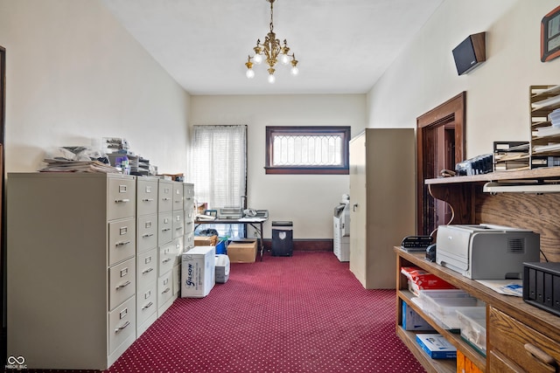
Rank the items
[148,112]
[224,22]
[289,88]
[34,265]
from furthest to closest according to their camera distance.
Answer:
[289,88], [148,112], [224,22], [34,265]

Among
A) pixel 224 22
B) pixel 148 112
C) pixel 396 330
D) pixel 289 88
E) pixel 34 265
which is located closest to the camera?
pixel 34 265

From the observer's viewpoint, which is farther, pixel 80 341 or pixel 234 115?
pixel 234 115

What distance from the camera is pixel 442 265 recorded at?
5.75 feet

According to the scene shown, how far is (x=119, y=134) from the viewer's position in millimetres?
3244

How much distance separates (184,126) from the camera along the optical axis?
5277mm

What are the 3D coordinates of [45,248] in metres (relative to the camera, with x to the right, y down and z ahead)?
(-1.48, 0.39, 1.90)

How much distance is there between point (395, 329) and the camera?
2.45 meters

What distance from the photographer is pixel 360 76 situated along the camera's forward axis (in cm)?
470

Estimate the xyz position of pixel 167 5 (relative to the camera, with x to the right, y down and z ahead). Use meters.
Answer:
(-1.07, -1.72, 2.85)

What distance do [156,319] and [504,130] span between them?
3.06 m

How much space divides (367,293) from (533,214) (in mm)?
1951

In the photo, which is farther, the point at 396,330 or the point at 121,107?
the point at 121,107

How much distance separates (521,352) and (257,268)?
3.54 meters

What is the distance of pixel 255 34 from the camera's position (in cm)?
338

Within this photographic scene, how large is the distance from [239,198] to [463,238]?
4.27 m

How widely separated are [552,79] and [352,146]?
2516 millimetres

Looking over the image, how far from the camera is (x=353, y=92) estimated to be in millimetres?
5457

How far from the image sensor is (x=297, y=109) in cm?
556

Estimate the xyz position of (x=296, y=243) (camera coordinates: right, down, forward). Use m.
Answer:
(0.30, 1.04, 5.52)

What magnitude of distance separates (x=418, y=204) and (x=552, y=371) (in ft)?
8.32

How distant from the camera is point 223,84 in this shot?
501 centimetres
